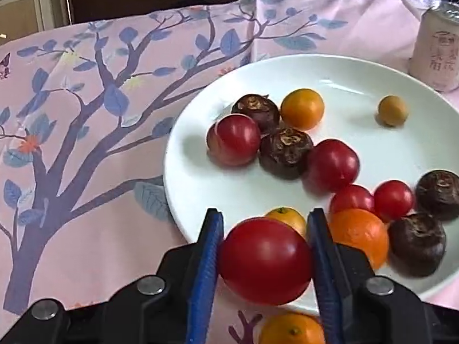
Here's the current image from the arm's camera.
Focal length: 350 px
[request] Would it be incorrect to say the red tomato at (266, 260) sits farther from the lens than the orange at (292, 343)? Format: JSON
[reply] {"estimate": "yes"}
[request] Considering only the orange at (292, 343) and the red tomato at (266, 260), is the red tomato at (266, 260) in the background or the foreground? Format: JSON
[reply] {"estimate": "the foreground"}
